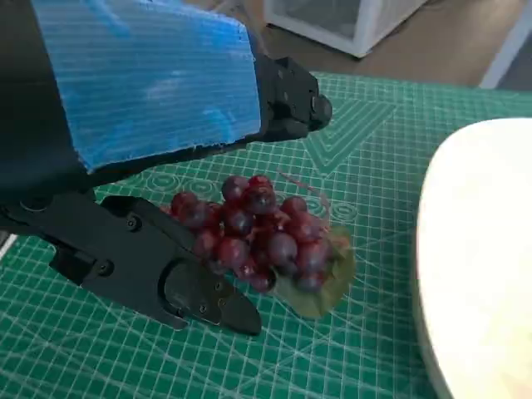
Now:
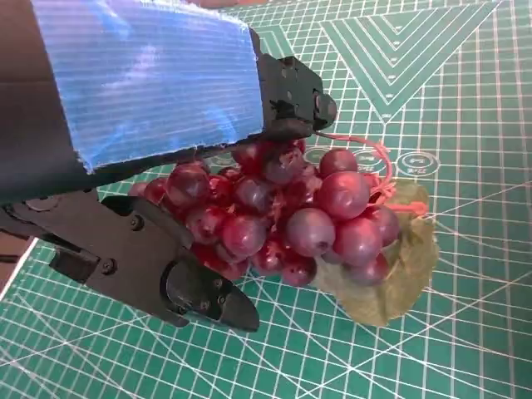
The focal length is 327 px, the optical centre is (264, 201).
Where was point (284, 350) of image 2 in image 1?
[249, 342]
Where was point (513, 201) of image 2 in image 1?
[400, 242]
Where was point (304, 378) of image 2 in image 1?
[264, 361]
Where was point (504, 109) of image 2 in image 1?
[397, 180]
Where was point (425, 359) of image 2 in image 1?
[345, 344]
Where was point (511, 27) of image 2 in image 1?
[404, 125]
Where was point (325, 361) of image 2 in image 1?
[279, 348]
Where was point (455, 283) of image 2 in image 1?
[365, 294]
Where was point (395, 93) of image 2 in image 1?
[330, 158]
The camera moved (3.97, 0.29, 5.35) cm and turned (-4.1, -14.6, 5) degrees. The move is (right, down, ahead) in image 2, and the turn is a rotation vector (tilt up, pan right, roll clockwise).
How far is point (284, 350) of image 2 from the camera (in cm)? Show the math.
Same point in image 1: (249, 342)
Lens distortion: small
Without the rotation = (249, 342) rotated by (4.1, 14.6, -5) degrees = (344, 315)
Disparity in x = 344 - 284 = 60 px
Pixels from centre = 344 - 264 = 80 px
Depth = (focal length * move right - pixels from centre * move ahead) / disparity = (327 * 3.97 - 80 * 5.35) / 60 = (1298.19 - 428) / 60 = 870.19 / 60 = 14.5 cm
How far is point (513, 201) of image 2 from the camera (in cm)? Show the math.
Same point in image 1: (400, 242)
Lens distortion: small
Without the rotation = (400, 242) rotated by (4.1, 14.6, -5) degrees = (513, 205)
Disparity in y = 205 - 201 = 4 px, too small to triangulate
Depth by eye: about 15.1 cm
